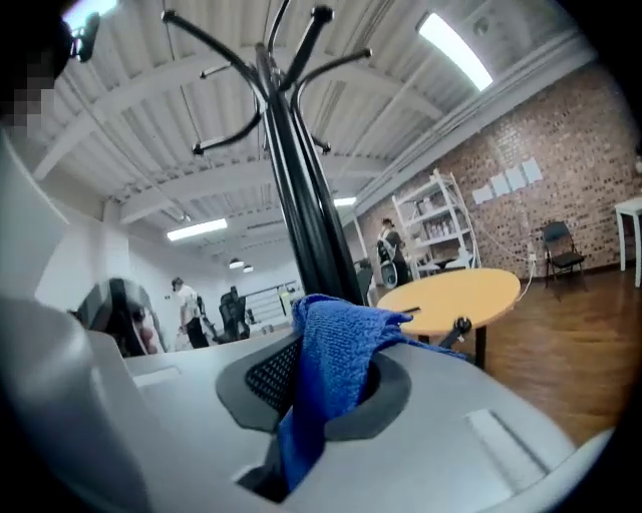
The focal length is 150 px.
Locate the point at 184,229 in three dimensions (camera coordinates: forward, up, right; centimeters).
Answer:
(234.5, 46.1, -258.7)

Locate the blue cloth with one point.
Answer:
[330,371]

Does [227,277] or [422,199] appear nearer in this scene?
[422,199]

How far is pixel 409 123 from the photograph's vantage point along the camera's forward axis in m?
1.95

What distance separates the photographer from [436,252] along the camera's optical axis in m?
2.75

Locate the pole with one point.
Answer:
(300, 199)

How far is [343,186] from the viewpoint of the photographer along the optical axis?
3.90m

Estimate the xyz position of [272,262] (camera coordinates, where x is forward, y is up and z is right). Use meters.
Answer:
(4.952, -0.273, -1.547)

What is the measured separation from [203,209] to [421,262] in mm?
5089

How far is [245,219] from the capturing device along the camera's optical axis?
4135 millimetres

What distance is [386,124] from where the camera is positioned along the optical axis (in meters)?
1.97

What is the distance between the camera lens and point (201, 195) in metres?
2.05

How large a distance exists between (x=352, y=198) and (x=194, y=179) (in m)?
3.22

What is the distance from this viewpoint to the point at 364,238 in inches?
201.09

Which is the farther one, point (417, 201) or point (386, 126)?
point (417, 201)

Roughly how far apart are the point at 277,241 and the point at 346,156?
135.06 inches

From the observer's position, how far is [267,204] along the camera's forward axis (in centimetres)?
387.1

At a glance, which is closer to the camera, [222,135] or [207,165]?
[222,135]

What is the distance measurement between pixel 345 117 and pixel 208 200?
9.990ft
